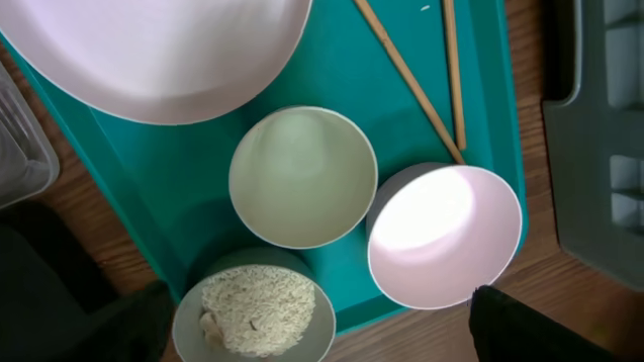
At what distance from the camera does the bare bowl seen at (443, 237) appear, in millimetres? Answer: Approx. 291 millimetres
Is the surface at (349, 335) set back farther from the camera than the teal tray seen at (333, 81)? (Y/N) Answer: Y
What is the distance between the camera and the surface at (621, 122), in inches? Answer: Approx. 8.3 inches
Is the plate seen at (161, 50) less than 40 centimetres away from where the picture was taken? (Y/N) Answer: Y
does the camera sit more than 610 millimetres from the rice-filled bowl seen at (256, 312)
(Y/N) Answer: N
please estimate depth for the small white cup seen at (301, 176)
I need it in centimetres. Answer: Approx. 25.1 centimetres
